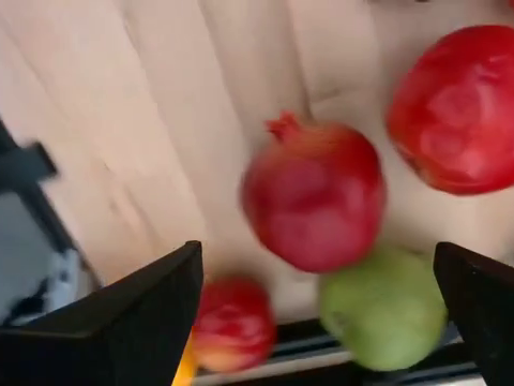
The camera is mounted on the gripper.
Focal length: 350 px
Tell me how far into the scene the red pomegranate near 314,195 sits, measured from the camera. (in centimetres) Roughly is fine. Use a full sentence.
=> The distance from the camera to the red pomegranate near 314,195 is 15 cm.
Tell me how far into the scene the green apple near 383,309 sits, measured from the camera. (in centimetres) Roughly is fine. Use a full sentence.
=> The distance from the camera to the green apple near 383,309 is 19 cm.
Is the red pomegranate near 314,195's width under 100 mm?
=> Yes.
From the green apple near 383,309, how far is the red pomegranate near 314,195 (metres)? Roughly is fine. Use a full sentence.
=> The green apple near 383,309 and the red pomegranate near 314,195 are 0.08 m apart.
